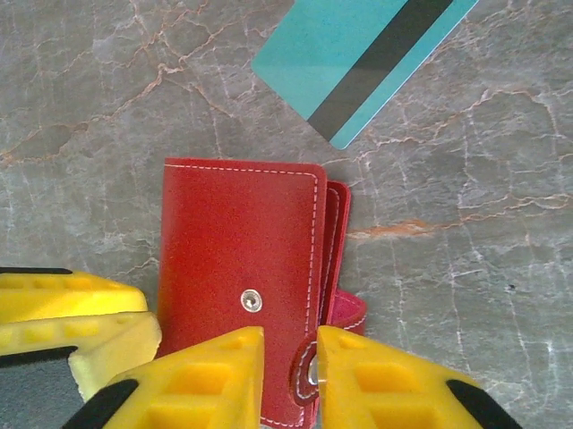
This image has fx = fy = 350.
Lateral offset, tool tip to the teal credit card at pixel 358,58?
A: right by 1.0 inches
B: left by 1.0 inches
=> A
How far is the holder at pixel 238,241 from the end of the gripper fingers?
A: 1.3 inches
B: 1.9 inches
C: 0.8 inches
=> B
Forward gap along the tool axis between gripper tips and the teal credit card at pixel 358,58?
A: 1.4 inches
B: 5.5 inches
C: 0.7 inches
D: 2.8 inches
=> D
